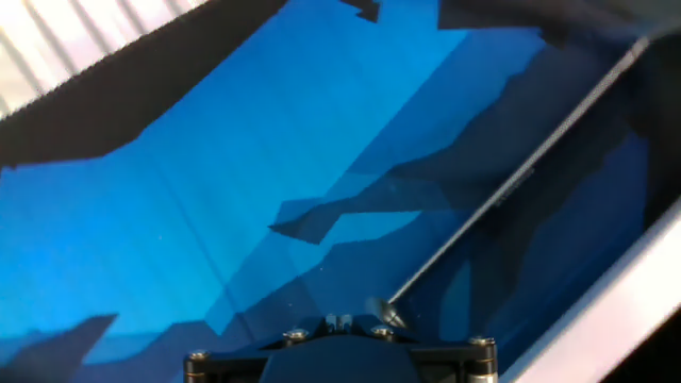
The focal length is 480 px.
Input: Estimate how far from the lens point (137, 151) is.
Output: 47.0 cm.
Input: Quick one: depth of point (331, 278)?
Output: 48.3 cm.
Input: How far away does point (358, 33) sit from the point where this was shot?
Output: 46.1 cm.
